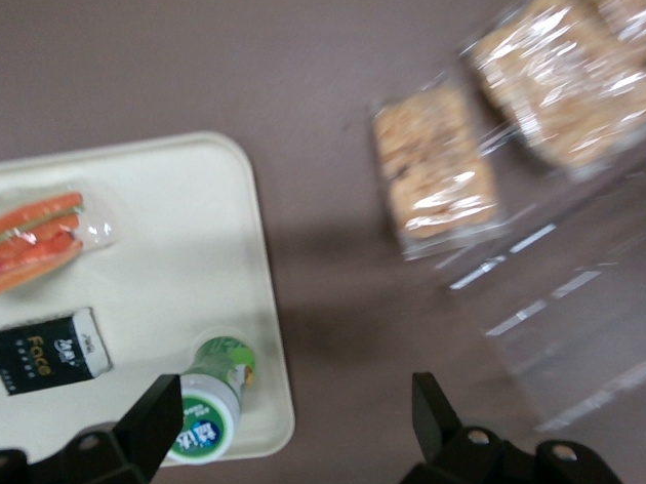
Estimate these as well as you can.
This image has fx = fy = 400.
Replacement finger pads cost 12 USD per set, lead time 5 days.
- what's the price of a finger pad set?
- A set of finger pads costs 12 USD.
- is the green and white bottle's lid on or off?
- The lid is on.
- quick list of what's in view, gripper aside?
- tray, green and white bottle, black packet, wrapped orange food, clear-wrapped tan snacks, clear plastic packaging
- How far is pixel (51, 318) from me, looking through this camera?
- 312 mm.
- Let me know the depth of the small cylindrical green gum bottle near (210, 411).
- 240 mm.
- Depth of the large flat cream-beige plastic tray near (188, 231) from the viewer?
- 313 mm.
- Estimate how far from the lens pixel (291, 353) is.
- 330 mm.
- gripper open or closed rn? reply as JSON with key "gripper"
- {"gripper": "open"}
